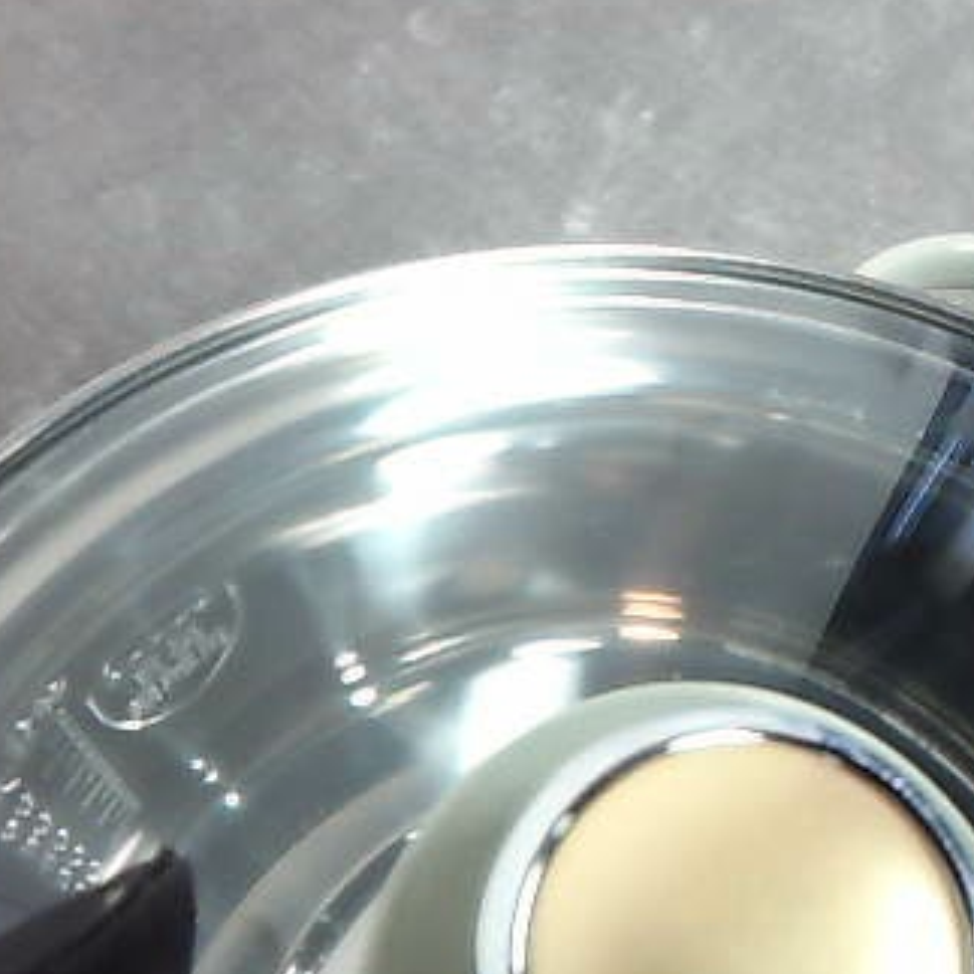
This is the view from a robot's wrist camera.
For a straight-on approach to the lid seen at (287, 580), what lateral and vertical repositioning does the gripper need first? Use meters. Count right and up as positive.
-0.054, 0.005

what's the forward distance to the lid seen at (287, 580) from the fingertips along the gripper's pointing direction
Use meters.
0.076

